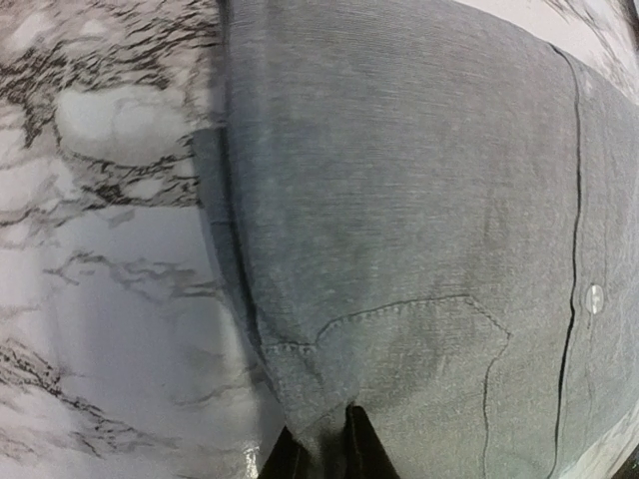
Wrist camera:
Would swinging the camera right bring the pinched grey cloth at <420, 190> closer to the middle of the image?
yes
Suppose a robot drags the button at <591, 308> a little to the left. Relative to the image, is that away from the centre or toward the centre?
toward the centre
